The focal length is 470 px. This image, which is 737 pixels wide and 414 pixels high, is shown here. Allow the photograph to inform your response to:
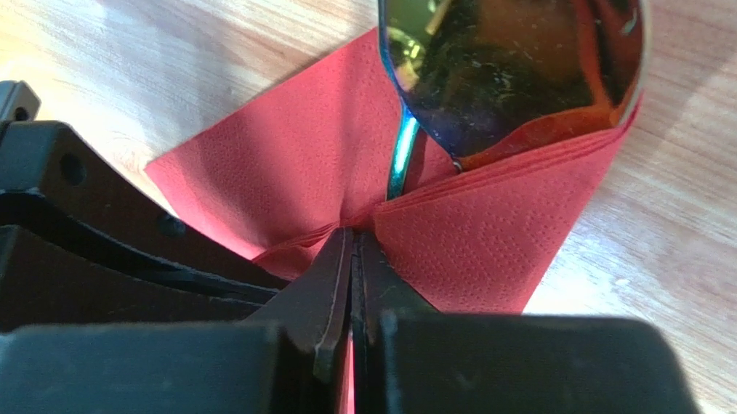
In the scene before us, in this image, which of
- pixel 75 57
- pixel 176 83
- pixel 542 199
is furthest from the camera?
pixel 75 57

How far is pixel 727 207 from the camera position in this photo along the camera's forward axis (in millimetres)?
87

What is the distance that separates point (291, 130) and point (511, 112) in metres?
0.07

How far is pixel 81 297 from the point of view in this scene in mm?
102

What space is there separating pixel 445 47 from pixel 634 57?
0.03 meters

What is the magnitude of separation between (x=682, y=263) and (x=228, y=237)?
163mm

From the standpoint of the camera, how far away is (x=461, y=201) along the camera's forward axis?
0.11m

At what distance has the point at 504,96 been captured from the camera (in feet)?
0.30

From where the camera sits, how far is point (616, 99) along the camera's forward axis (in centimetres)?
8.2

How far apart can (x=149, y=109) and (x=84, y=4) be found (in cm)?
4.1

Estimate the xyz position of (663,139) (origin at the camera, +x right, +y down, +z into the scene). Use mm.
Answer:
(53, -12, 85)

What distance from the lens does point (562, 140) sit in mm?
92

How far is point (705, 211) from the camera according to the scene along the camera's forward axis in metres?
0.09

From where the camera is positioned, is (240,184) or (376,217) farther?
(240,184)

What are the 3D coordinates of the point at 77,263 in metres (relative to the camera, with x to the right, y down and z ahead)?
(-0.066, 0.013, 0.103)

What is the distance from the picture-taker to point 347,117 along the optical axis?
0.12 m

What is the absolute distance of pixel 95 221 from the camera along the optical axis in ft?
0.36

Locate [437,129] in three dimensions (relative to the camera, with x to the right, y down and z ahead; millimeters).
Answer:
(16, -18, 106)

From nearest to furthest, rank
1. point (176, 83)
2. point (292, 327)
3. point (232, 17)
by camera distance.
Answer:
point (292, 327) → point (232, 17) → point (176, 83)

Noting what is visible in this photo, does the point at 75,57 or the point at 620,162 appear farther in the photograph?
the point at 75,57

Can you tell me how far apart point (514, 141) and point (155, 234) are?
9.6 centimetres

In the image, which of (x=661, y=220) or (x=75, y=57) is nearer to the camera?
(x=661, y=220)
